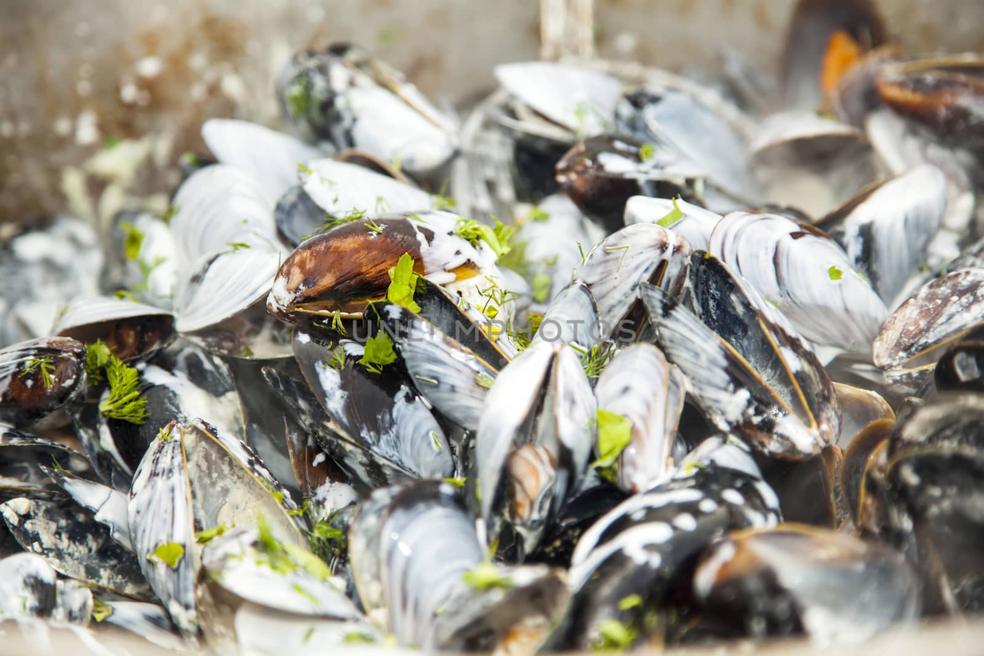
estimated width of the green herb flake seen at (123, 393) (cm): 1.2
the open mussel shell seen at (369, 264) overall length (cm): 5.9
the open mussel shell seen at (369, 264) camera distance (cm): 21.2
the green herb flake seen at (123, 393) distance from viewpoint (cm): 23.0
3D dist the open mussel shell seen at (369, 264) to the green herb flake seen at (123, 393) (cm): 8.4
